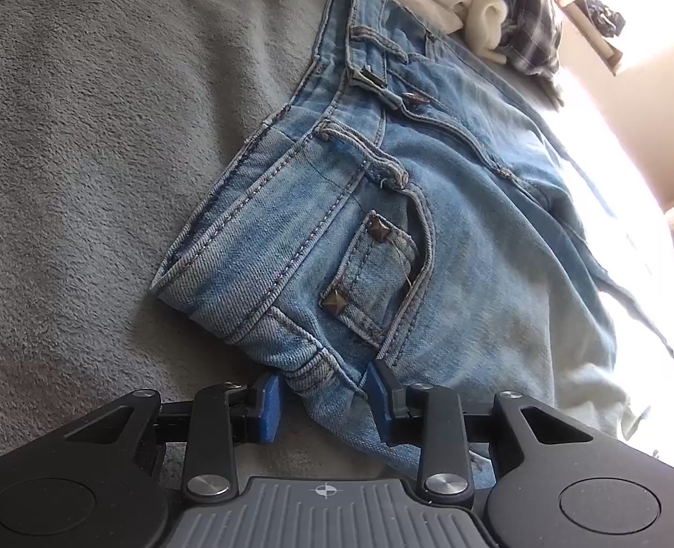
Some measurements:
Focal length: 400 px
1. Which is closest to the camera between the point at column 501, row 238 and the point at column 453, row 382? Answer in a sentence.
Of the point at column 501, row 238 and the point at column 453, row 382, the one in front from the camera's view is the point at column 453, row 382.
2. Which is closest to the camera between the point at column 645, row 387 and the point at column 291, row 42? Answer in a sentence.
Of the point at column 645, row 387 and the point at column 291, row 42, the one in front from the camera's view is the point at column 291, row 42.
3. Which is closest to the camera between the point at column 243, row 333 and the point at column 413, row 502? Answer in a sentence.
Of the point at column 243, row 333 and the point at column 413, row 502, the one in front from the camera's view is the point at column 413, row 502.
4. Estimate how far from the lens the point at column 571, row 396 is. (in cm) Roughly is fine. Answer in a sentence.
The point at column 571, row 396 is at a depth of 25 centimeters.
5. How far apart are the point at column 501, row 238 and the point at column 645, row 387 in real space, point to point in cm? Roughly is fine. Answer in a sentence.
Between the point at column 501, row 238 and the point at column 645, row 387, the distance is 35 centimeters.
6. Next, the distance between the point at column 413, row 502 and the point at column 453, row 382. (in cm) Roughly is fine. Answer in a sentence.
Taking depth into account, the point at column 413, row 502 and the point at column 453, row 382 are 14 centimeters apart.
